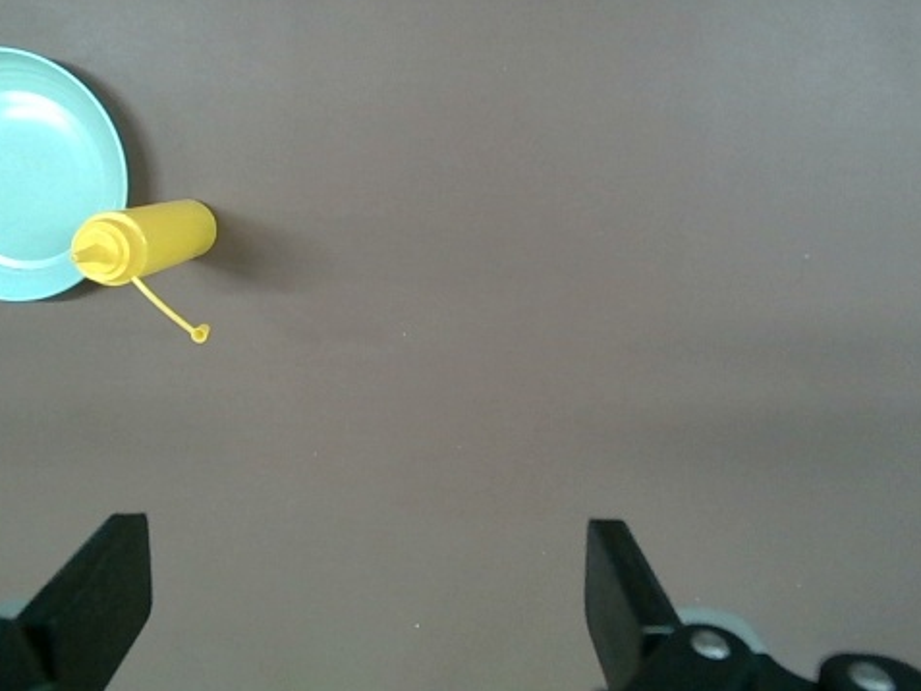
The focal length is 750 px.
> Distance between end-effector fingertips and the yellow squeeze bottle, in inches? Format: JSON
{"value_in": 13.7}
